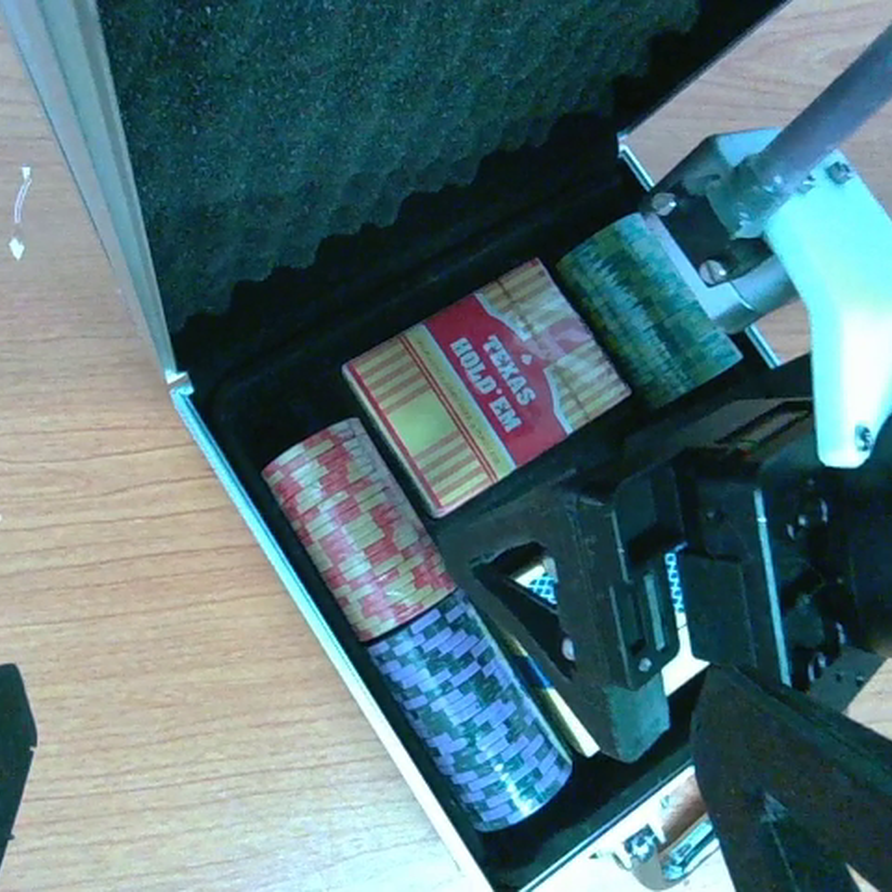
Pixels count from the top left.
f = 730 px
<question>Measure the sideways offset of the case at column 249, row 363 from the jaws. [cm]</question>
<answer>left by 3.8</answer>
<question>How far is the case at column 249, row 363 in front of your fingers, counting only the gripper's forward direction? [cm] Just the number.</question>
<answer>16.6</answer>
